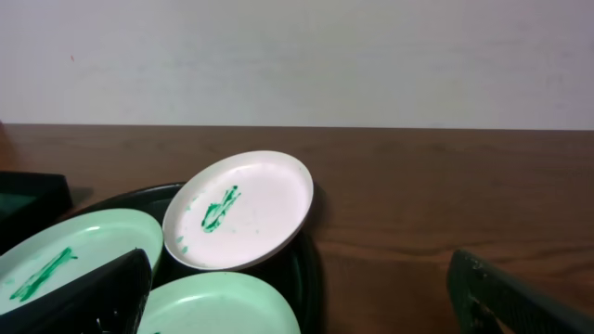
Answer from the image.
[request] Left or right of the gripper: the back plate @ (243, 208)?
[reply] I'd say left.
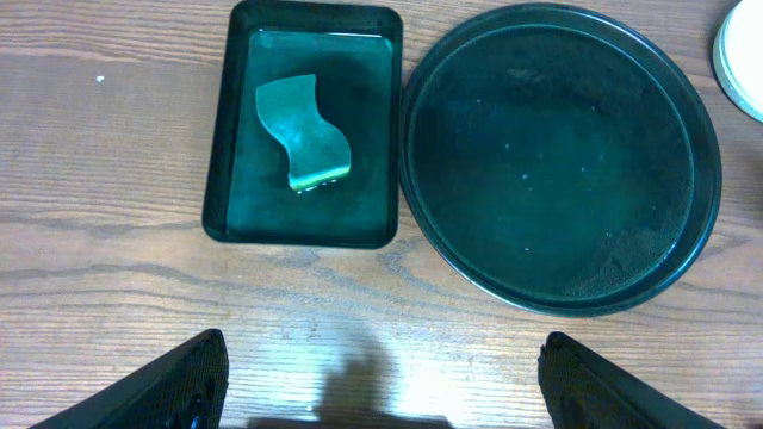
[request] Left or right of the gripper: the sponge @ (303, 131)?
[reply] I'd say left.
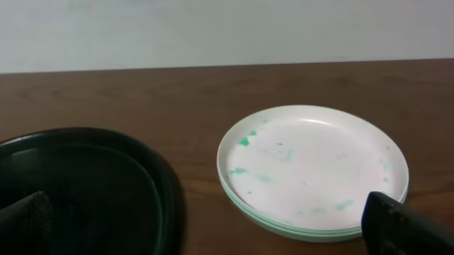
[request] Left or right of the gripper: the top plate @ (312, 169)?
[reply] I'd say right.
